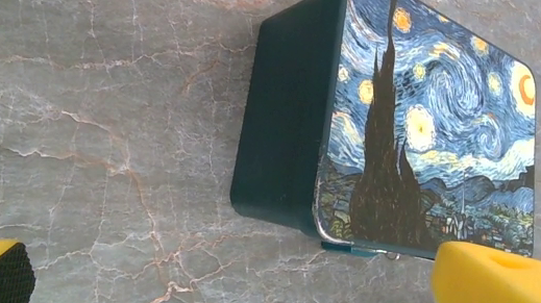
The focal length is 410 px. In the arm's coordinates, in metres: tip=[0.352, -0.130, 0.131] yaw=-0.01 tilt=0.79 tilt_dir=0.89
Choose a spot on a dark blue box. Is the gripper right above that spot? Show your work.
Dark blue box: at (418, 120)
Where the gripper would land: (99, 212)
Gap right in the image ≈ 0.136 m
Gap up in the image ≈ 0.043 m
Image right, in the arm's axes = (cos(yaw), sin(yaw)) = (cos(-0.01), sin(-0.01)) = (1.000, -0.010)
Image up, in the arm's axes = (-sin(yaw), cos(yaw)) = (0.010, 1.000)
Move = gap right · image right + gap up · image up = 0.136 · (1.000, -0.010) + 0.043 · (0.010, 1.000) = (0.136, 0.042) m
New position = tip + move = (0.352, -0.130) + (0.136, 0.042) = (0.488, -0.088) m
Distance to move = √(0.136² + 0.042²) = 0.142 m
Lined up (within 0.02 m)? 0.142 ≥ 0.02, so no
